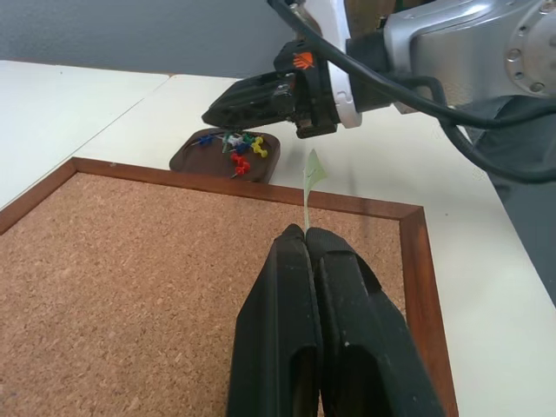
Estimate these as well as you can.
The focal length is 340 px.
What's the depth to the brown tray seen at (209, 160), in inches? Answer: Around 11.9 in.
